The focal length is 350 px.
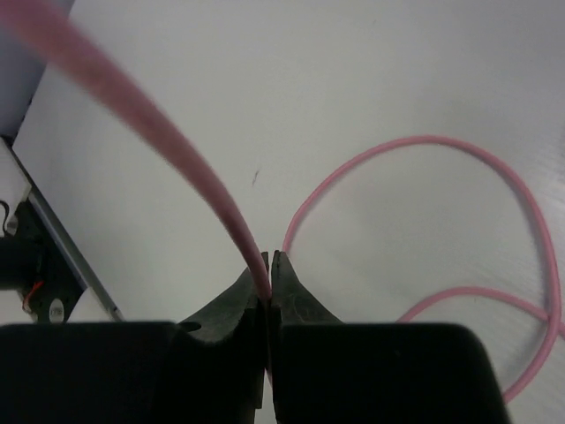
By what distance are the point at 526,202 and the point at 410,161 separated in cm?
6.4

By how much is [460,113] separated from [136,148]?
0.979 feet

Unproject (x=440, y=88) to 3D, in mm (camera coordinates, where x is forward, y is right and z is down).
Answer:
(206, 93, -75)

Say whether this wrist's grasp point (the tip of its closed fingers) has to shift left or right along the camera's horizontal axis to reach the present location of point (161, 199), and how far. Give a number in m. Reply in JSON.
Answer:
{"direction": "left", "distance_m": 0.110}

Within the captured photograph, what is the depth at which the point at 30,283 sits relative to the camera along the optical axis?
40.3 centimetres

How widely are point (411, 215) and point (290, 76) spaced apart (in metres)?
0.141

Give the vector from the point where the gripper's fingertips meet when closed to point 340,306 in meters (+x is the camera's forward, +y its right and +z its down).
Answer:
(0.071, 0.041, 0.038)

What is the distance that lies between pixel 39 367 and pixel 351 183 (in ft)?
0.690

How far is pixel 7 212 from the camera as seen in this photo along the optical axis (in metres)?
0.489

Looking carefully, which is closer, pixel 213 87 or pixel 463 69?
pixel 463 69

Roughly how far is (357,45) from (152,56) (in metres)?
0.233

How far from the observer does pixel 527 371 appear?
16.6cm

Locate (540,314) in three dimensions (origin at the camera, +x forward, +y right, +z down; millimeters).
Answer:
(166, 124, 48)

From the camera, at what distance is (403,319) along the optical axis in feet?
0.652

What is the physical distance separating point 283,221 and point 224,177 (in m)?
0.070

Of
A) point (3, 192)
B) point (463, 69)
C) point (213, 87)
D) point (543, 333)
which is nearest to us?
point (543, 333)

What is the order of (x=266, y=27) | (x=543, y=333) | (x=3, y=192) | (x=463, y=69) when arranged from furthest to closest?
(x=3, y=192) > (x=266, y=27) > (x=463, y=69) > (x=543, y=333)

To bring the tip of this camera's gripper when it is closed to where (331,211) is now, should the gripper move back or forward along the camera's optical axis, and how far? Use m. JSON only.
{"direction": "forward", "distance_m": 0.084}

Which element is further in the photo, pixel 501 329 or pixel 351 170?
pixel 351 170

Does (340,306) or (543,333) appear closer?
(543,333)

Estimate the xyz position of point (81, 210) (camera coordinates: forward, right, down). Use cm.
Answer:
(39.6, -23.2, -0.5)

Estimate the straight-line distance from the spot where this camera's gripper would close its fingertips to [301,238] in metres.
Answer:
0.094

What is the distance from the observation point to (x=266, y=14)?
0.942ft

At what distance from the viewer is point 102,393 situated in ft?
0.097

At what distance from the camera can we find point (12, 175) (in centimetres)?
49.9

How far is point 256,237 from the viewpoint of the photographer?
262 millimetres

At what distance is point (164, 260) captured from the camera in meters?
0.311
